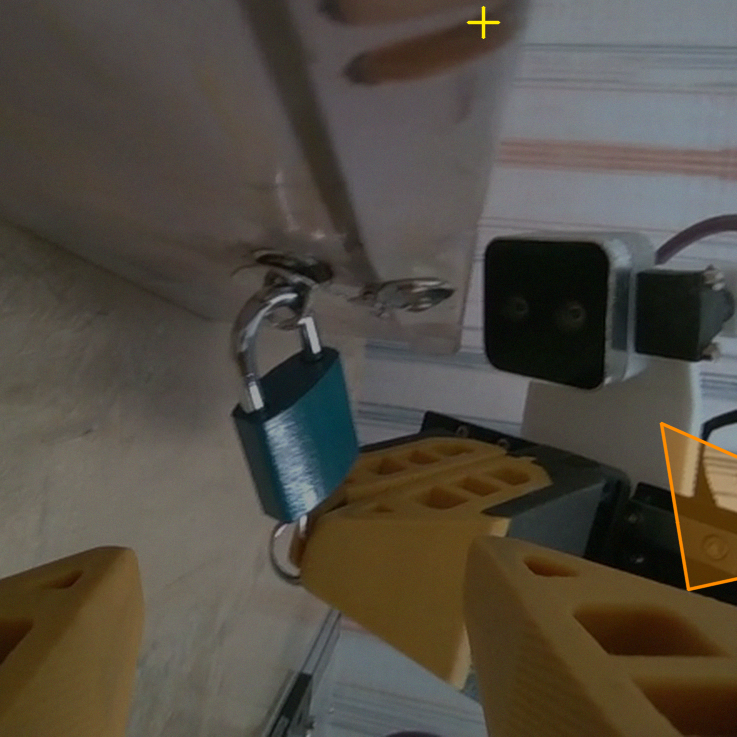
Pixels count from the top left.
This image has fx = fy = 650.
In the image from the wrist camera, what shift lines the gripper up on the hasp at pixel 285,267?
Correction is 0.1 inches to the left and 1.2 inches up.
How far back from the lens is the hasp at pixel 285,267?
Maybe 4.7 inches.
